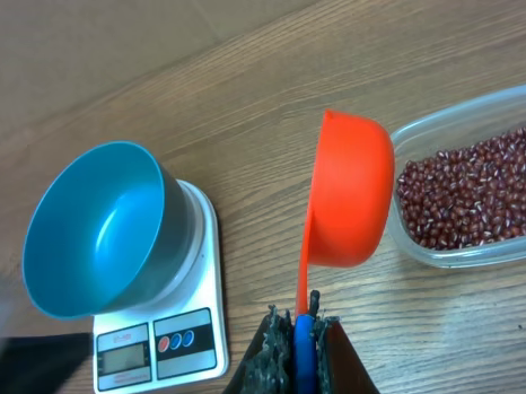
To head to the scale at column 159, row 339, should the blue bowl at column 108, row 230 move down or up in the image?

down

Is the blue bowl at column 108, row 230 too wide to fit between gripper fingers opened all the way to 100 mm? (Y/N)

Y

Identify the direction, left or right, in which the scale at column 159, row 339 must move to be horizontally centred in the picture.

right

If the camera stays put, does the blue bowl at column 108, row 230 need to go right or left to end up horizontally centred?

right

